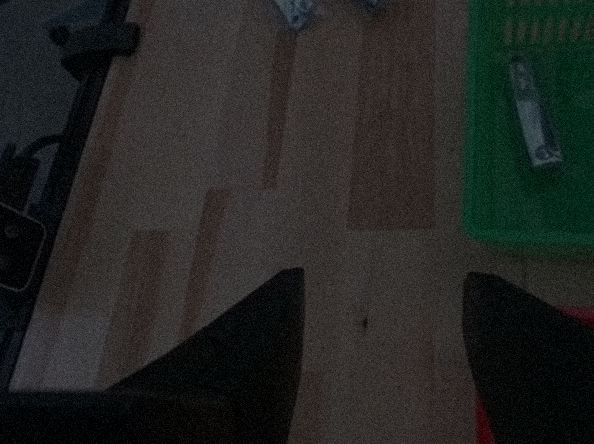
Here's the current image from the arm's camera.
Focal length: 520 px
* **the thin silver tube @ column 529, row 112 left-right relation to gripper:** Right
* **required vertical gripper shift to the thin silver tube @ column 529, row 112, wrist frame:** 0.4 cm up
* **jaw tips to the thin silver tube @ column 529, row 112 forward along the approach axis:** 17.0 cm
